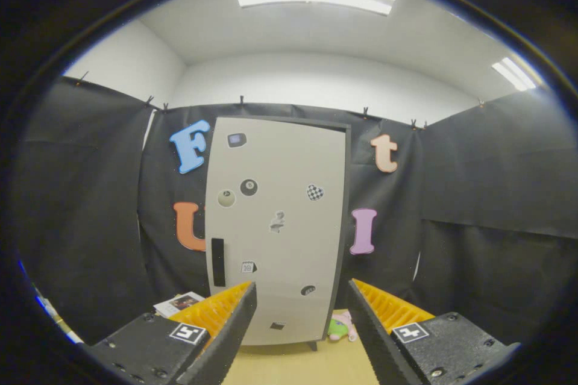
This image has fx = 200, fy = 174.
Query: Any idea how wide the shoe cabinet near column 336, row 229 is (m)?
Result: 0.37
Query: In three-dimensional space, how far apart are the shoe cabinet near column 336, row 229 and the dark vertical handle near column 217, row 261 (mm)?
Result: 337
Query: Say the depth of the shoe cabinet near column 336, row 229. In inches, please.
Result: 21
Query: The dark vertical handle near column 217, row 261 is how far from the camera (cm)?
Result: 48
